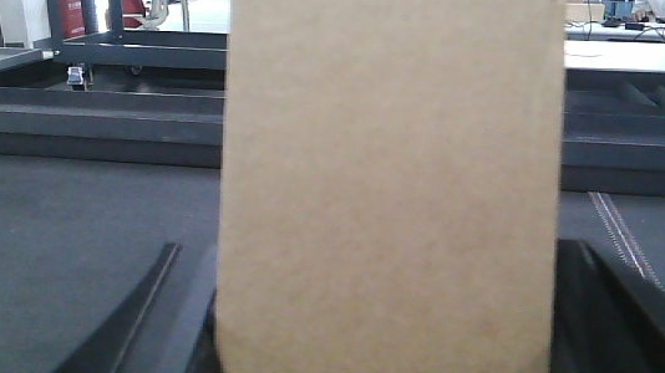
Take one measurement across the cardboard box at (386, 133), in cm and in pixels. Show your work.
True span ~ 5.0 cm
Edges: (224, 126), (561, 141)
Span in pixels = sqrt((561 - 224)**2 + (141 - 126)**2) = 337 px
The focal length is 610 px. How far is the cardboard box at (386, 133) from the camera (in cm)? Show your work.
Distance from the camera = focal length * true span / span in pixels = 610 * 5.0 / 337 = 9.1 cm
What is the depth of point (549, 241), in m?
0.091
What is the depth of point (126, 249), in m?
0.746
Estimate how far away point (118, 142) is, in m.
1.026
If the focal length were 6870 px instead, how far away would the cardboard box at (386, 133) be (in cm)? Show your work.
Distance from the camera = focal length * true span / span in pixels = 6870 * 5.0 / 337 = 101.9 cm
